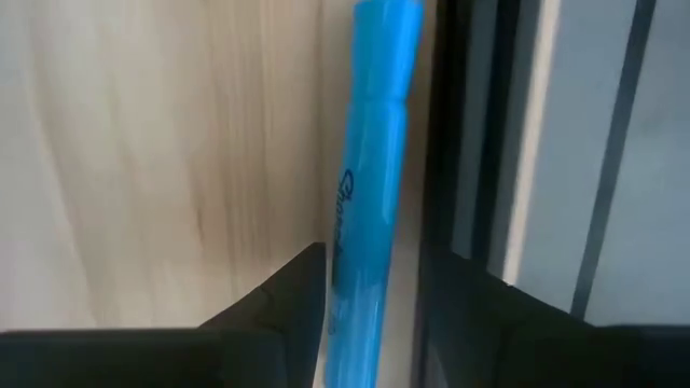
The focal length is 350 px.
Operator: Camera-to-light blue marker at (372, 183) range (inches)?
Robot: 3.5 inches
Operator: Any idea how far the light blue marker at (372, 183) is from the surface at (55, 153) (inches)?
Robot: 3.3 inches
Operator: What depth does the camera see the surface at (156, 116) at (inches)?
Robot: 3.7 inches
